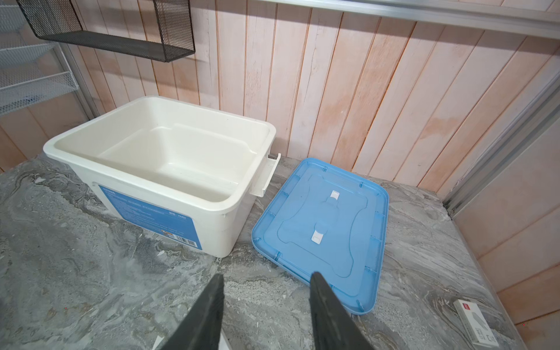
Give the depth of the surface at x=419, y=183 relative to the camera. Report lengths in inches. 22.2
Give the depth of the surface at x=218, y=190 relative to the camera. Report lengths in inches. 19.2
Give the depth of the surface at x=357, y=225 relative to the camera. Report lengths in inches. 17.4
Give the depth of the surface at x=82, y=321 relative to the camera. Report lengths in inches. 11.3
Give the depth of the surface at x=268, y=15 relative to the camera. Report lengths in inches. 17.2
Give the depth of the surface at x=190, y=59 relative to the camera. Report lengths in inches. 21.0
